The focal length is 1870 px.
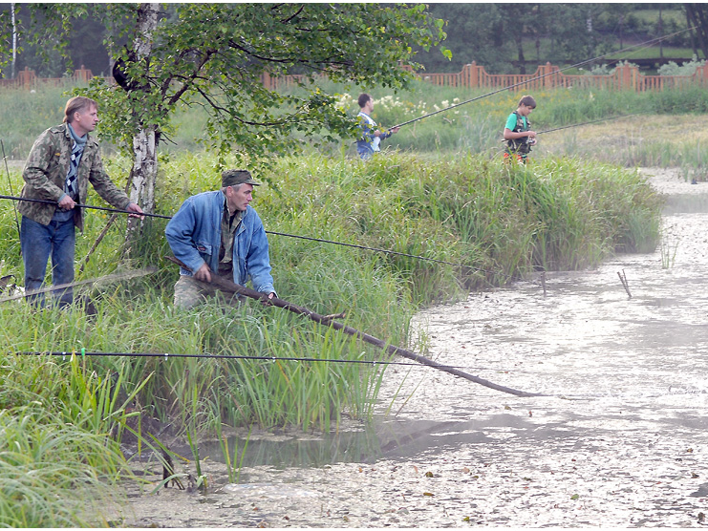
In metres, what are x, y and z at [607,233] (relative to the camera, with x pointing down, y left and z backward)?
(-0.35, -2.74, -20.25)

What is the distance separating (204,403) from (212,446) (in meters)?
0.41

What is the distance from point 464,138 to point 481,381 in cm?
1456

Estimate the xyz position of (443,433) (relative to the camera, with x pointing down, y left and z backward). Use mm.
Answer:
(884, -473, -9847)

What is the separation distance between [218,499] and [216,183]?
24.4ft

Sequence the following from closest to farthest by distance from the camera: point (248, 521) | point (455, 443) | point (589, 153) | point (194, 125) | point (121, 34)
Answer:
point (248, 521) < point (455, 443) < point (121, 34) < point (589, 153) < point (194, 125)

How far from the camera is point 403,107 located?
129 ft

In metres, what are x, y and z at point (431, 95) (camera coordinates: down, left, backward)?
(-4.35, -1.99, -47.92)

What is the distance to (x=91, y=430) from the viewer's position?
806 centimetres

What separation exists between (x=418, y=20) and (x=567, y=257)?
6.80 metres

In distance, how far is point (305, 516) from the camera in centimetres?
767

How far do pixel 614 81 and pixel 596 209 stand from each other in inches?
1158

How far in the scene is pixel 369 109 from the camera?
19.7 meters

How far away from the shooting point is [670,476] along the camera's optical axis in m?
8.56

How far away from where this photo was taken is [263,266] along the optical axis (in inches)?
422

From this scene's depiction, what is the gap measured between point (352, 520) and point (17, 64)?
5844 cm

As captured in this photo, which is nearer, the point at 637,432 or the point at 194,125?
the point at 637,432

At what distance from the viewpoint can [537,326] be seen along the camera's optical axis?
47.6ft

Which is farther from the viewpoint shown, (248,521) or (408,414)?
(408,414)

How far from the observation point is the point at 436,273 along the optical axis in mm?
15637

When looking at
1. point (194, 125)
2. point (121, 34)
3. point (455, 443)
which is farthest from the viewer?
point (194, 125)

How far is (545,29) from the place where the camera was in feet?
235

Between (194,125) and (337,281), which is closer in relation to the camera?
(337,281)
